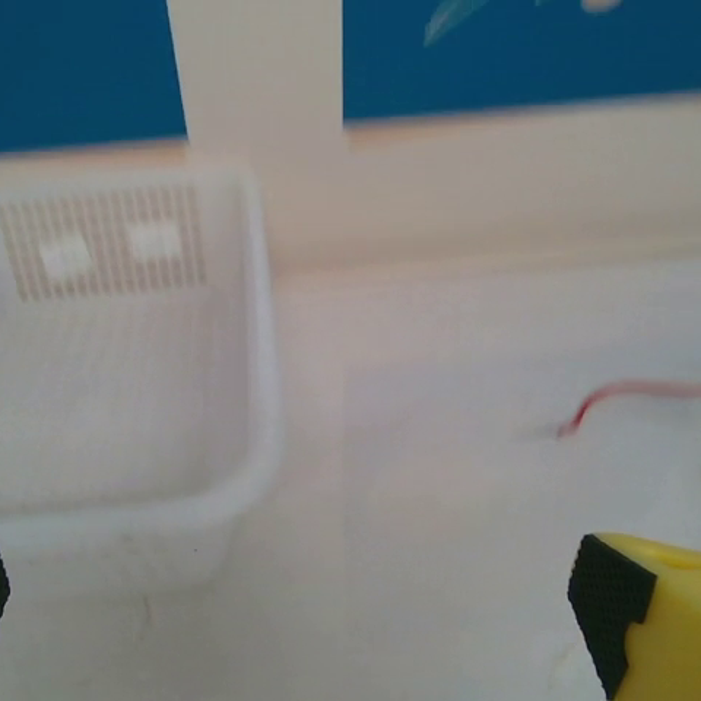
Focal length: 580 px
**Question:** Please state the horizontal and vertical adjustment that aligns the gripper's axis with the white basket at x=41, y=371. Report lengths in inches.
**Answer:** left by 6.9 in and down by 4.9 in

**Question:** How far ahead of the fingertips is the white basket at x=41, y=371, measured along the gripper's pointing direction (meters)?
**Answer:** 0.301 m

